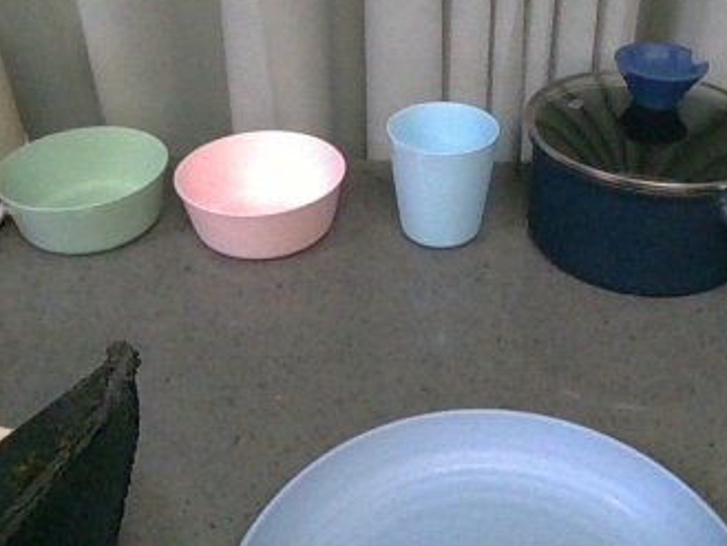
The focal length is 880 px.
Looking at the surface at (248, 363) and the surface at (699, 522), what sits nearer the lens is the surface at (699, 522).
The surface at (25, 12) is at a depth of 0.687 metres.
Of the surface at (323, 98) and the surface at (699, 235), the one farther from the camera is the surface at (323, 98).
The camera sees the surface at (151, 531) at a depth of 0.427 metres.
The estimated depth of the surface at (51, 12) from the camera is 0.686 metres.
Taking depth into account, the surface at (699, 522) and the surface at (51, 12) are 0.583 metres apart.
